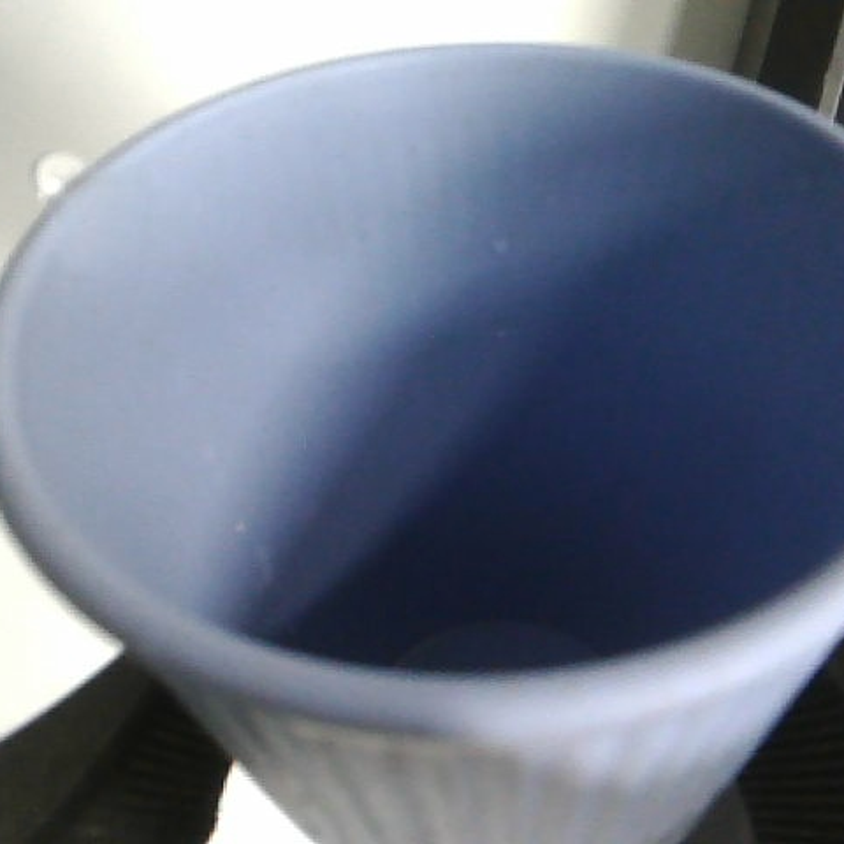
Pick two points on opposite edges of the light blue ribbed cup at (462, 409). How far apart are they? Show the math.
True size ≈ 7.8 cm
Edges: (195, 716), (747, 84)
Size in pixels = √((747 − 195)² + (716 − 84)²) = 839 px
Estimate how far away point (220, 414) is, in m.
0.100
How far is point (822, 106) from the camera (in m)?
0.318
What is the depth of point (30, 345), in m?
0.070
